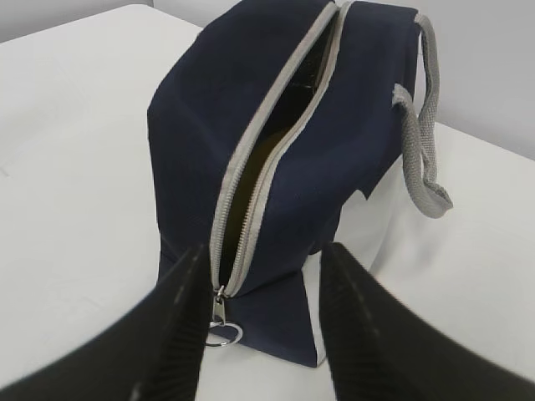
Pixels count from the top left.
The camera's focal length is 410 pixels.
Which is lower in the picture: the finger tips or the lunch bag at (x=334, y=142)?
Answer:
The finger tips.
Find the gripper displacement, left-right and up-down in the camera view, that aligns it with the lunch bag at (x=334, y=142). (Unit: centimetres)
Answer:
Right by 3.7 cm, up by 0.6 cm.
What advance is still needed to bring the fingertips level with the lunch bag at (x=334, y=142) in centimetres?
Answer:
9.8 cm.
